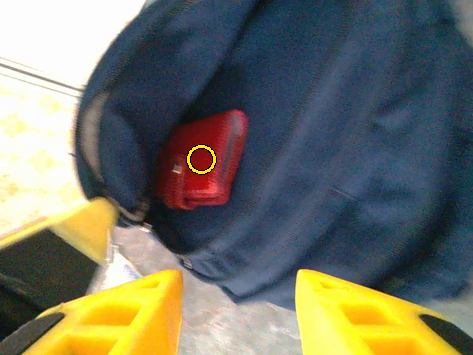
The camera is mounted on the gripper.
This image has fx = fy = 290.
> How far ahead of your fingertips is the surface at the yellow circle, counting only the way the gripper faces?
0.155 metres
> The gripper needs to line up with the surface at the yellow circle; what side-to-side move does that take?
0.032 metres to the left
